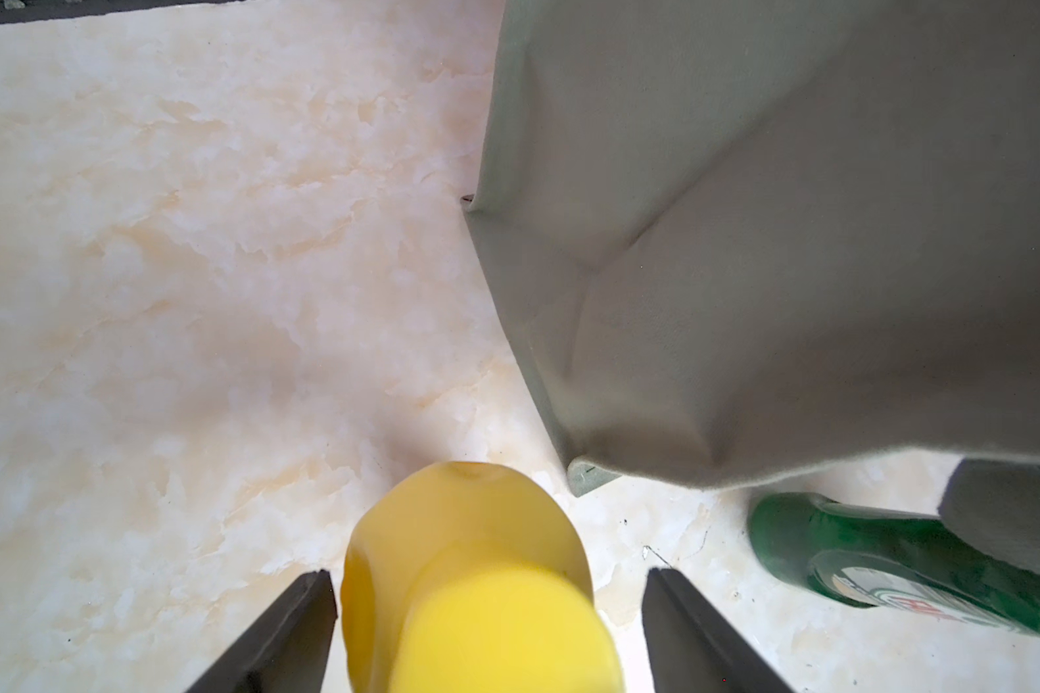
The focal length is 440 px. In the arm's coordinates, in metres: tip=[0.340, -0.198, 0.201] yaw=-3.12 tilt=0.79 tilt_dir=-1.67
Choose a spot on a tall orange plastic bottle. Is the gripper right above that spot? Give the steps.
Tall orange plastic bottle: pixel (477, 640)
Spot straight below the gripper: (485, 598)
Error right in the picture ~ -0.007 m
Error up in the picture ~ 0.004 m
Picture right, in the arm's axes = (cos(yaw), sin(yaw)) = (cos(-3.12), sin(-3.12)) = (-1.000, -0.022)
Picture up, in the arm's axes = (-sin(yaw), cos(yaw)) = (0.022, -1.000)
Move = error right * picture right + error up * picture up = -0.007 * (-1.000, -0.022) + 0.004 * (0.022, -1.000) = (0.007, -0.004) m
Target = tip + move = (0.340, -0.198) + (0.007, -0.004) = (0.347, -0.202) m
Distance to move = sqrt(0.007**2 + (-0.004)**2) = 0.008 m
Lined up (within 0.02 m)? 0.008 < 0.02, so yes
